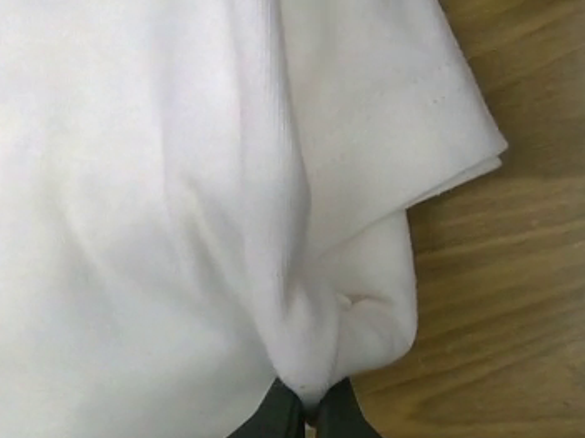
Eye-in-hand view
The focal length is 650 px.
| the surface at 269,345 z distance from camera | 12.9 centimeters |
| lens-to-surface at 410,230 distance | 17.0 centimeters |
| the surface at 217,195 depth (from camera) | 15.9 centimeters |
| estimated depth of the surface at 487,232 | 16.5 centimeters |
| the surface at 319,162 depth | 15.8 centimeters |
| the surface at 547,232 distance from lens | 16.2 centimeters |
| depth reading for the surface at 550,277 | 16.2 centimeters |
